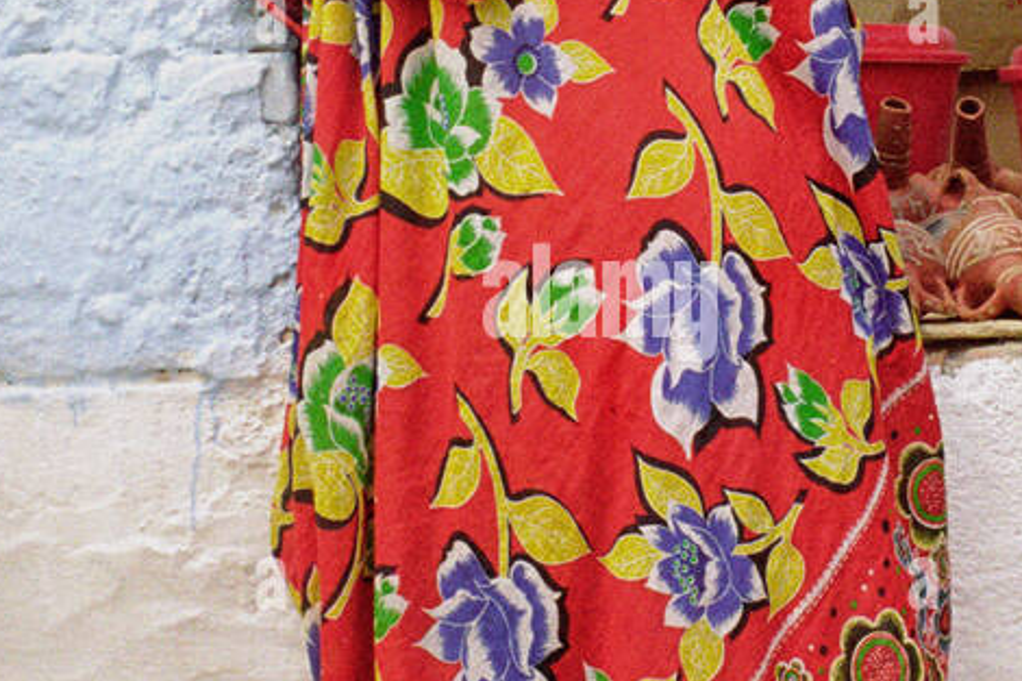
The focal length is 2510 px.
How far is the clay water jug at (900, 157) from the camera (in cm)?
371.9
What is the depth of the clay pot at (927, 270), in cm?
324.6
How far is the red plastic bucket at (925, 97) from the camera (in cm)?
379.1
